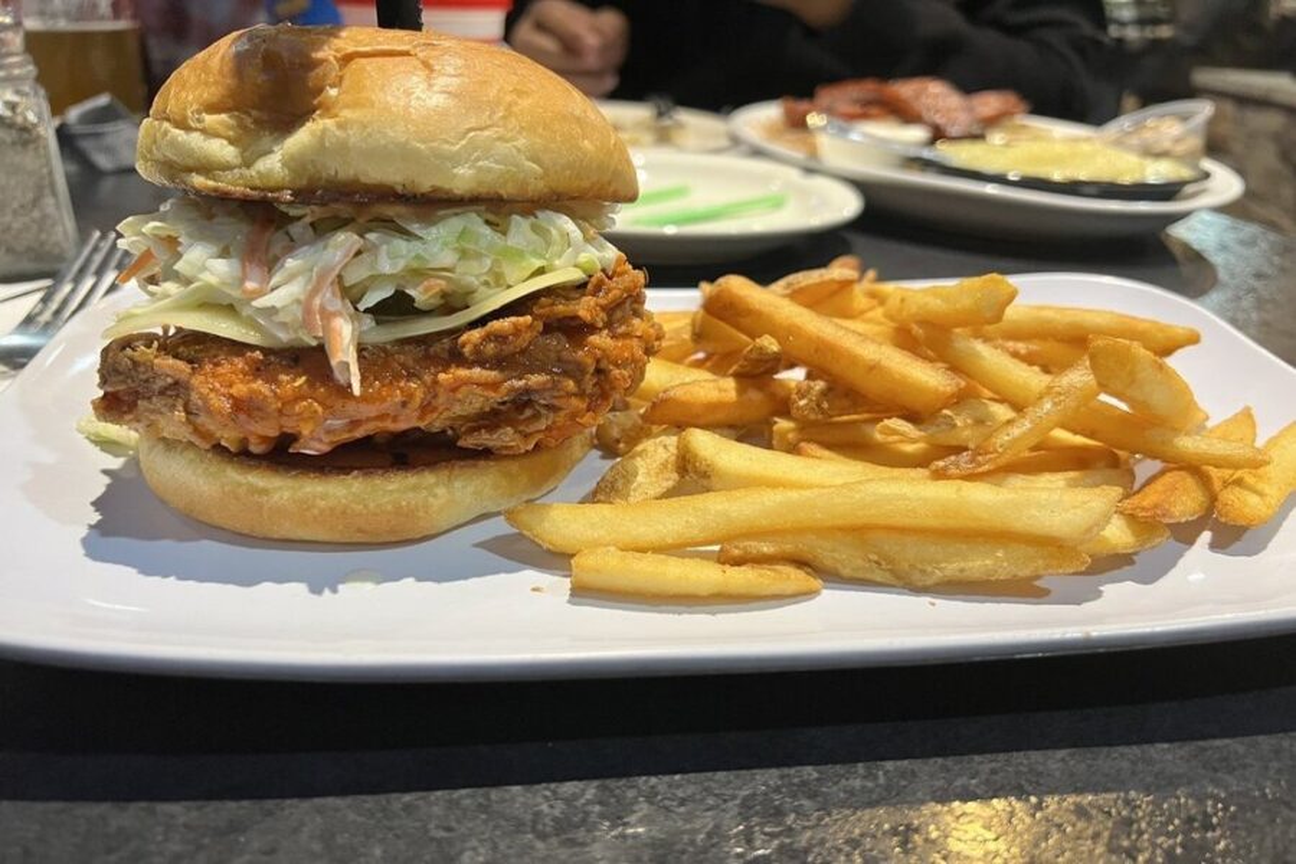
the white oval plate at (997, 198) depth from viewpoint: 61 centimetres
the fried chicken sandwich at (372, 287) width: 13 centimetres
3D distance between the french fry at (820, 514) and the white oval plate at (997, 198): 33 centimetres
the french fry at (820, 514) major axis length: 13 centimetres
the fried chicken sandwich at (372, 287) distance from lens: 33 centimetres
